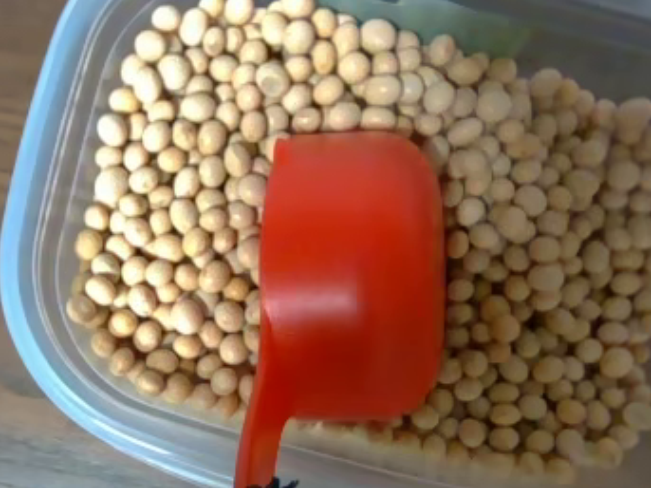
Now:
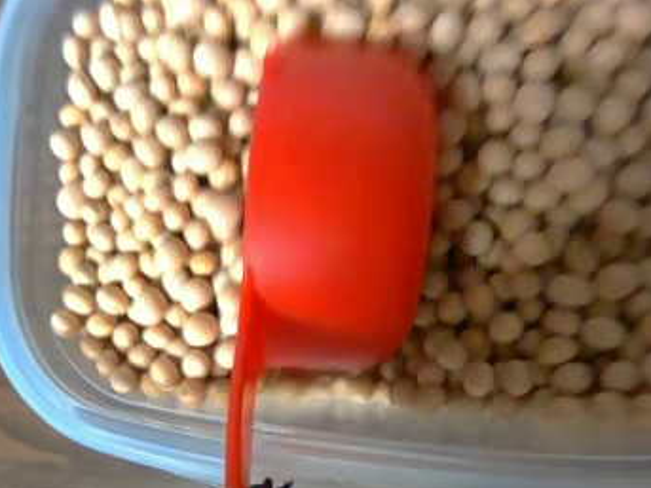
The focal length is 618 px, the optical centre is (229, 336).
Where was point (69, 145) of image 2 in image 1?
[119, 131]
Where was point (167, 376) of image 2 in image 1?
[184, 382]
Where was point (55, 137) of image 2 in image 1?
[107, 119]
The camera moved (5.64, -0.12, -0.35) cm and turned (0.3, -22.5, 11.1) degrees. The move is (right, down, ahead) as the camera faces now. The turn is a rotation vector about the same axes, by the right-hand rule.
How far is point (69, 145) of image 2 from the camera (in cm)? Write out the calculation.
In image 1: (119, 131)
Lens distortion: small
With the camera's turn undone = (119, 131) rotated by (-0.3, 22.5, -11.1) degrees = (326, 137)
Parallax in x = 326 − 69 = 257 px
Pixels from centre = 326 − 229 = 97 px
Depth = (focal length × move right − pixels from centre × move ahead) / parallax = (618 × 5.64 − 97 × (-0.35)) / 257 = (3485.52 − (-33.95)) / 257 = 3519.47 / 257 = 13.7 cm
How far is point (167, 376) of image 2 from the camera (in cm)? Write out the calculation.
In image 1: (184, 382)
Lens distortion: small
With the camera's turn undone = (184, 382) rotated by (-0.3, 22.5, -11.1) degrees = (443, 371)
Parallax in x = 443 − 167 = 276 px
Pixels from centre = 443 − 229 = 214 px
Depth = (focal length × move right − pixels from centre × move ahead) / parallax = (618 × 5.64 − 214 × (-0.35)) / 276 = (3485.52 − (-74.9)) / 276 = 3560.42 / 276 = 12.9 cm
